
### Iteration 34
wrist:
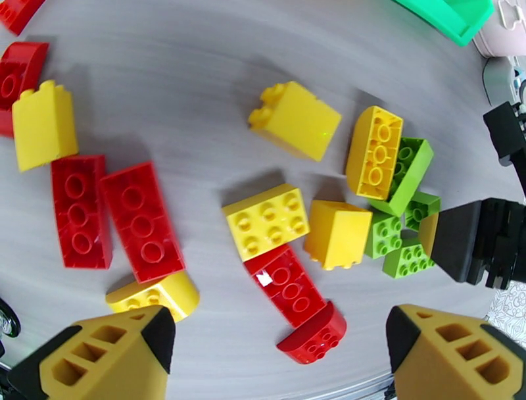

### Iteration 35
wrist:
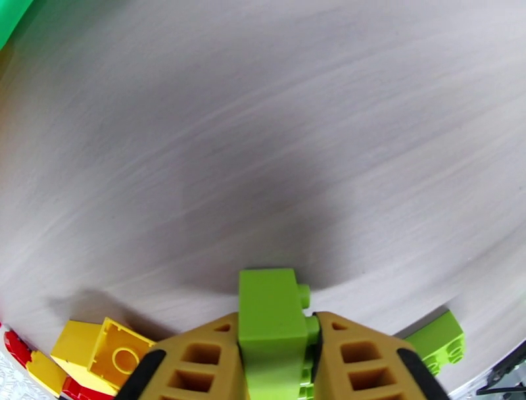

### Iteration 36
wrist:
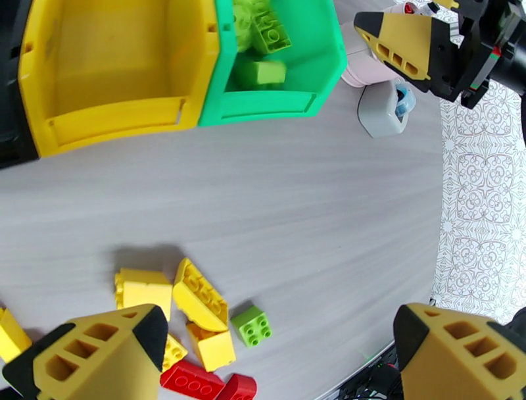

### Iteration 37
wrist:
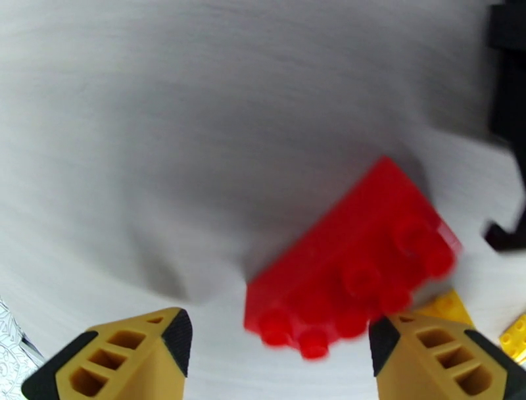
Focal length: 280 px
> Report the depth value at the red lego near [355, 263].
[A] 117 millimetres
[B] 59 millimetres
B
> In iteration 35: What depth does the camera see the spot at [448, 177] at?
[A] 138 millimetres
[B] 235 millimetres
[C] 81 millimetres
C
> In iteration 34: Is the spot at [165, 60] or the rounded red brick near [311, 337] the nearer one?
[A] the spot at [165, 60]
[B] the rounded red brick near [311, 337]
A
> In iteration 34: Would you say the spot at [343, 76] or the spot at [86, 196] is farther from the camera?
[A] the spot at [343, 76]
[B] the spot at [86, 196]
A
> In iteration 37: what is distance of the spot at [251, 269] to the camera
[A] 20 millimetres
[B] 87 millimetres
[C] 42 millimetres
B
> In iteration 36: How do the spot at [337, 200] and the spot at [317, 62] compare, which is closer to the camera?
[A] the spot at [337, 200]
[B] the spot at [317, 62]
B
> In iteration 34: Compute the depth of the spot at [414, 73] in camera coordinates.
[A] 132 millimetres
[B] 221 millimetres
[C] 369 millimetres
B
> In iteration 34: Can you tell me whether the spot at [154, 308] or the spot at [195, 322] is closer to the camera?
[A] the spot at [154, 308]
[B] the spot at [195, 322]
A
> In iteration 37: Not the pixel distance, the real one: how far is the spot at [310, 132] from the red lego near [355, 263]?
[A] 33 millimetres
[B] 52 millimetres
A
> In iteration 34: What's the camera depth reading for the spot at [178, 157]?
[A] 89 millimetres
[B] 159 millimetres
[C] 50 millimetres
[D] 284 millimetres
B
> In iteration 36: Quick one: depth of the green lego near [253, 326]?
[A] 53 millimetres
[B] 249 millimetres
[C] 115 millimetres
B
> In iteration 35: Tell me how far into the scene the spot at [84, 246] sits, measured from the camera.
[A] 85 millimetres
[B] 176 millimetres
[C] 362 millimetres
A
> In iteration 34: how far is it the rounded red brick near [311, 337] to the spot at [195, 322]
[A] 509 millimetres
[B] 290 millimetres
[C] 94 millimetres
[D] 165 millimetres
C
